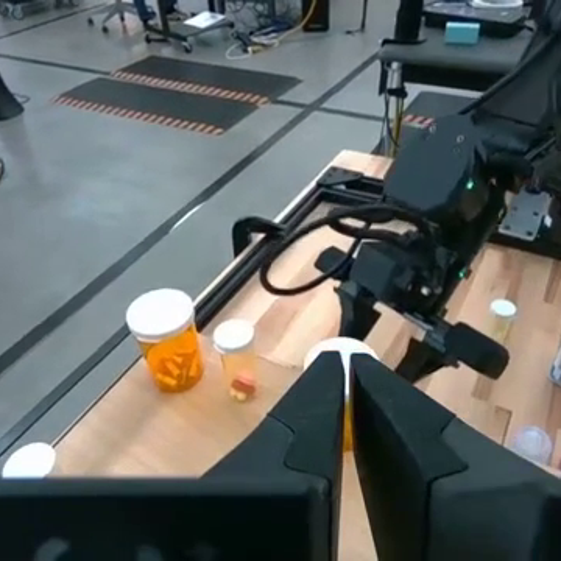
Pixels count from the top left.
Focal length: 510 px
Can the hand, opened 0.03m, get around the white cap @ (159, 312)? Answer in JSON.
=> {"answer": false}
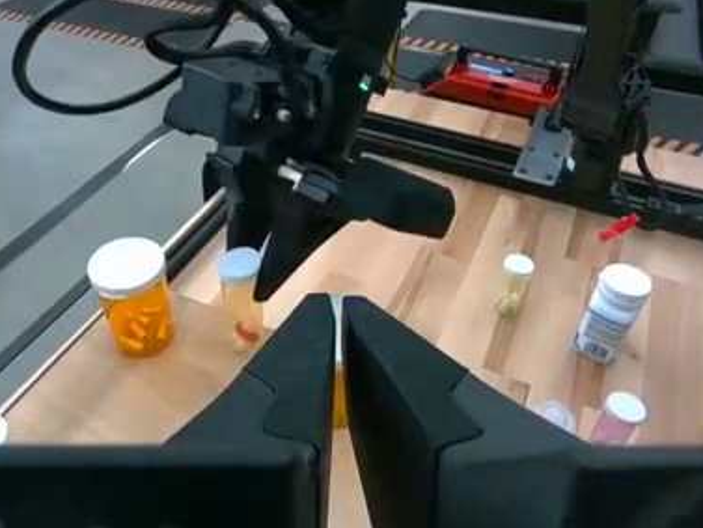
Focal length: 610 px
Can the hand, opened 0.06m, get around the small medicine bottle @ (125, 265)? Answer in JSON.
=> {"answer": true}
